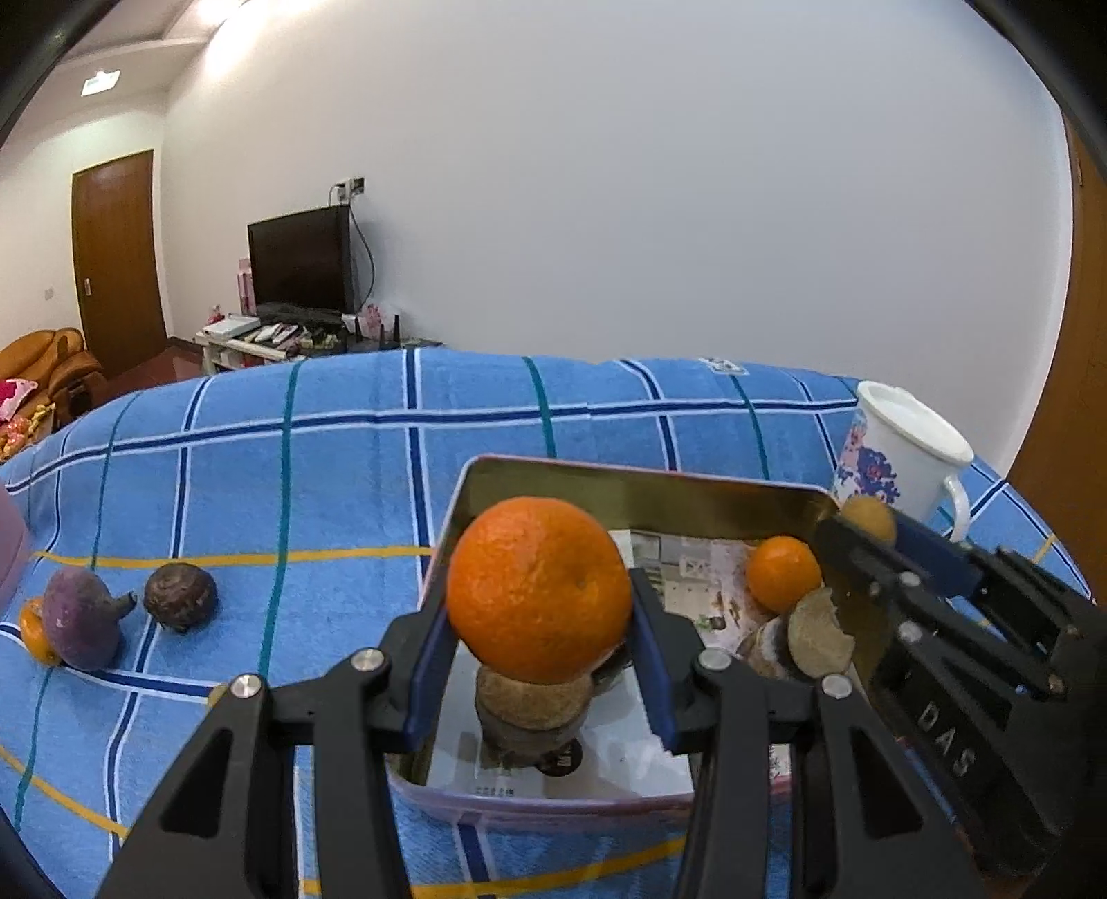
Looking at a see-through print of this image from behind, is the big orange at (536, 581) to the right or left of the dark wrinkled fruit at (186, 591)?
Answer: left
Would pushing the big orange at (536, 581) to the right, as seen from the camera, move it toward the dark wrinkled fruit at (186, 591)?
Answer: no
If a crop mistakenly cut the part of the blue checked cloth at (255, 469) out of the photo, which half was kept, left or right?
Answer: right
